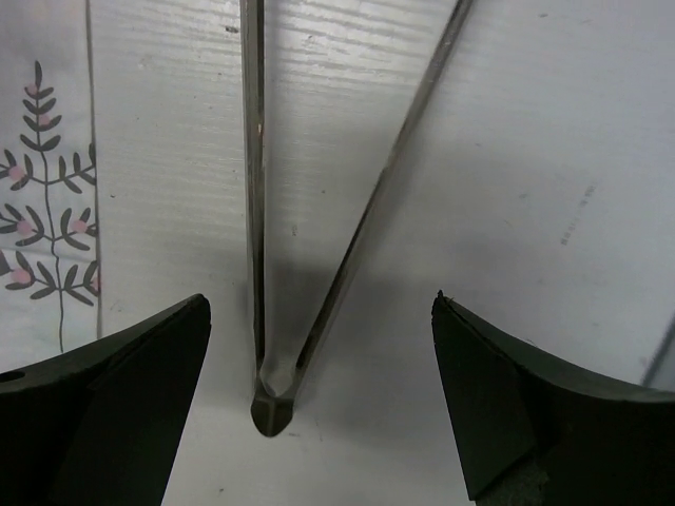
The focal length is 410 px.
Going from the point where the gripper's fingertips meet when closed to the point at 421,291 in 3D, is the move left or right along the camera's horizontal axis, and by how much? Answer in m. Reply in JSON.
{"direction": "right", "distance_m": 0.041}

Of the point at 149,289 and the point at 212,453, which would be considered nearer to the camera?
the point at 149,289

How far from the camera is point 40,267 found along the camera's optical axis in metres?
0.173

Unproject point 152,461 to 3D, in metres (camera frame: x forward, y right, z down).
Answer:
(0.105, -0.048, 0.052)

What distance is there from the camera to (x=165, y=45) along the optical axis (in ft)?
0.468

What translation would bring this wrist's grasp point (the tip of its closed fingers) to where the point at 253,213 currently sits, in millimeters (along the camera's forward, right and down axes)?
(13, -27, -35)

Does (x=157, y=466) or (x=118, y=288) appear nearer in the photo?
(x=157, y=466)

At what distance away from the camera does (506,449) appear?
0.086 metres

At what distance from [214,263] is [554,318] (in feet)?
0.477

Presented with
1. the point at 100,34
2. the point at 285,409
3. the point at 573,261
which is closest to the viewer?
the point at 100,34

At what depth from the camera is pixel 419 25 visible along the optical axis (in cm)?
13.8

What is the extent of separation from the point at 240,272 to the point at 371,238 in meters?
0.056

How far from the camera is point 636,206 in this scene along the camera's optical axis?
157 mm

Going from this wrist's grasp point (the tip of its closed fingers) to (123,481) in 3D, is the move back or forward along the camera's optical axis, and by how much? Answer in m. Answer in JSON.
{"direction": "back", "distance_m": 0.058}

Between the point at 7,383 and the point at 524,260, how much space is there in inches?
6.48

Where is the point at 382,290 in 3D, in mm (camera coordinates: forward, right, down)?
(173, 19, 13)

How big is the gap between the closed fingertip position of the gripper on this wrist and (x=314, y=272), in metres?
0.024

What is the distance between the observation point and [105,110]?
0.494 feet

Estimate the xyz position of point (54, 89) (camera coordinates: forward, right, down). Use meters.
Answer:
(0.148, -0.103, -0.062)

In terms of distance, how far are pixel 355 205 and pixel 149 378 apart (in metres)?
0.094

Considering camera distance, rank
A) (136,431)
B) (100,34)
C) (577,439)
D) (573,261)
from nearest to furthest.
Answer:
(577,439) < (136,431) < (100,34) < (573,261)

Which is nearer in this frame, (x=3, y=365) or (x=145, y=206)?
(x=145, y=206)

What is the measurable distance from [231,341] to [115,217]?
2.77 inches

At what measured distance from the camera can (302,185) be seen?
6.21 inches

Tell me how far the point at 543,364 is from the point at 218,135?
0.423 feet

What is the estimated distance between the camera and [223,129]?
0.152 meters

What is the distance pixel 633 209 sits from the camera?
0.157 metres
